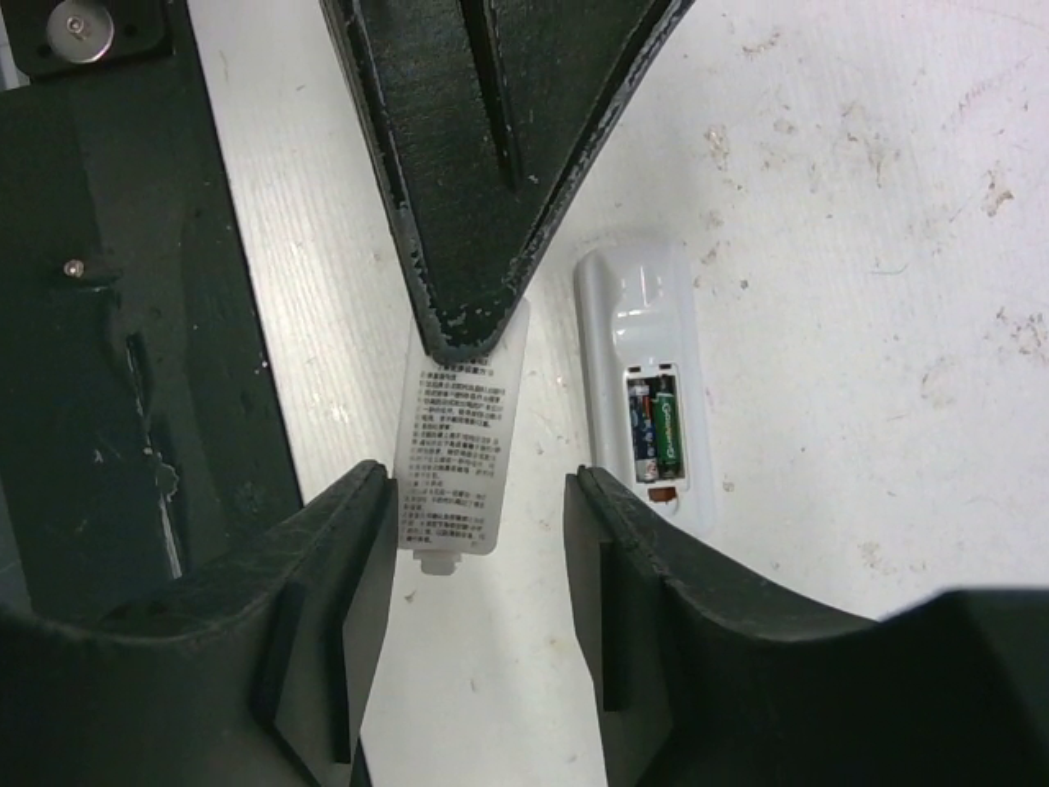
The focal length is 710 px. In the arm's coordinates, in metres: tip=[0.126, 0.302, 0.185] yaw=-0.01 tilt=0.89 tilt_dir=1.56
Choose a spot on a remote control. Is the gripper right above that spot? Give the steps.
Remote control: at (643, 394)
Where the gripper would land: (478, 479)
Gap right in the picture ≈ 0.069 m
Gap up in the picture ≈ 0.021 m
Picture right, in the arm's axes = (cos(yaw), sin(yaw)) = (cos(-0.01), sin(-0.01)) = (1.000, -0.010)
Picture up, in the arm's axes = (-sin(yaw), cos(yaw)) = (0.010, 1.000)
Move = gap right * picture right + gap up * picture up = 0.069 * (1.000, -0.010) + 0.021 * (0.010, 1.000) = (0.069, 0.020) m
Goal = tip + move = (0.126, 0.302) + (0.069, 0.020) = (0.195, 0.322) m
Length of the move = sqrt(0.069^2 + 0.020^2) = 0.072 m
Lined up (within 0.02 m)? 0.072 >= 0.02, so no
